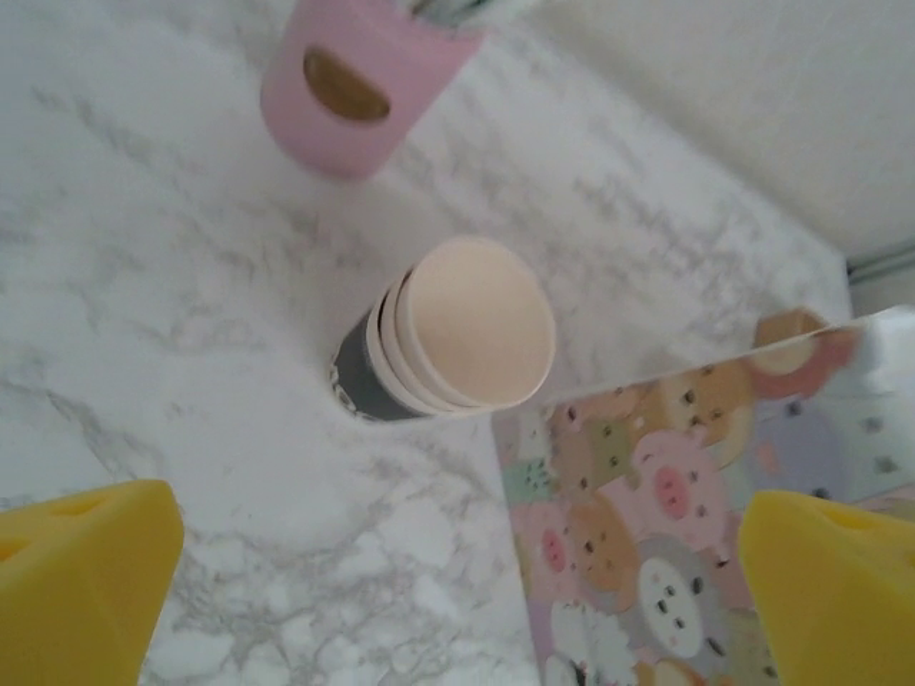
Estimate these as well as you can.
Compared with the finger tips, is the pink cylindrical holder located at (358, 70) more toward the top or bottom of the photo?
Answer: top
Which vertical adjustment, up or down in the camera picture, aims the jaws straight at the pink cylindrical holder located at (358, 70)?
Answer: up
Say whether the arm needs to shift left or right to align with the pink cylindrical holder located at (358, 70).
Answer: left
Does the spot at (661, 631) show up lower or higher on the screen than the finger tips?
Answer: lower
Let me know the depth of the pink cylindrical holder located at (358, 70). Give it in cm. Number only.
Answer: 32.0
